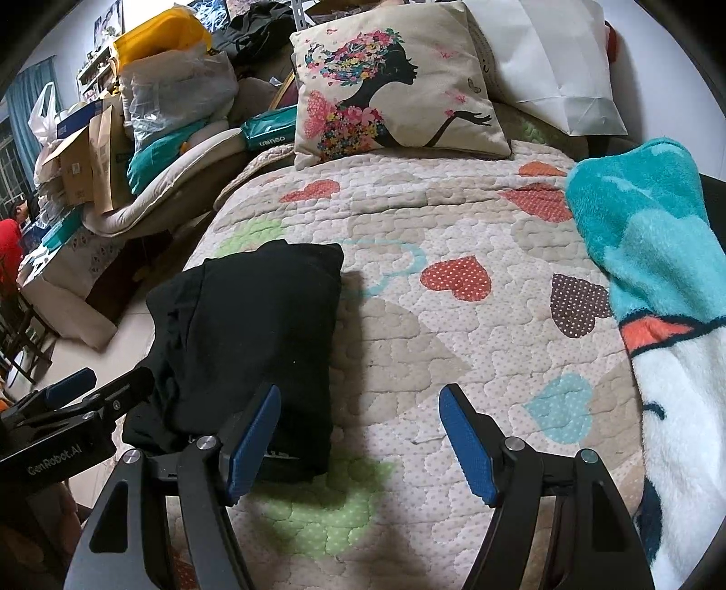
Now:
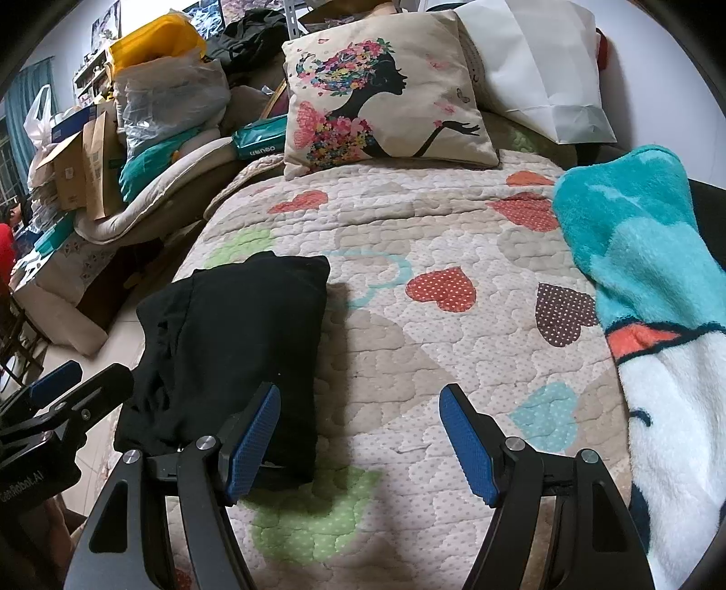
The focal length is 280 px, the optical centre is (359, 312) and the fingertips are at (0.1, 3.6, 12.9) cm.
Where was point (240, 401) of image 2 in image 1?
[253, 391]
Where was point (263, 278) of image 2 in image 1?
[275, 267]
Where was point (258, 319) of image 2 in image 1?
[272, 306]
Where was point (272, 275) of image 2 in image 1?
[284, 263]
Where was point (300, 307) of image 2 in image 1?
[314, 295]
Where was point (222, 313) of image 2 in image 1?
[234, 301]
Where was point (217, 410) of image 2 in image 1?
[229, 401]
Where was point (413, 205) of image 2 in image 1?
[426, 194]
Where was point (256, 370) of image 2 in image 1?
[268, 360]
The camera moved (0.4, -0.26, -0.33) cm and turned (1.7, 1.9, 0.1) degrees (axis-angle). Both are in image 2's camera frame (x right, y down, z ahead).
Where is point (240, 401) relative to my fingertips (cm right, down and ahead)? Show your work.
Same point in image 1: (253, 391)
Lens distortion: too large to triangulate
Depth by eye ≈ 13.4 cm
Right of the camera ≈ -6.3 cm
Down from the camera ≈ 4.7 cm
Offset = (right, down, depth) − fingertips = (-6.3, 4.7, 13.4) − (0.1, 3.6, 12.9) = (-6.4, 1.1, 0.5) cm
Between the fingers? no
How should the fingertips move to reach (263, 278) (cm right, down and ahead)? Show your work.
Same point in image 1: (275, 267)
Lens distortion: small
Corrected for the turn = (275, 267) rotated by (-1.7, -1.9, -0.1) degrees = (265, 275)
Shift in y = 275 − 278 = -3 px, too small to triangulate
Depth by eye ≈ 19.8 cm
Right of the camera ≈ -7.1 cm
Down from the camera ≈ -2.5 cm
Offset = (right, down, depth) − fingertips = (-7.1, -2.5, 19.8) − (0.1, 3.6, 12.9) = (-7.2, -6.1, 6.9) cm
Between the fingers? no
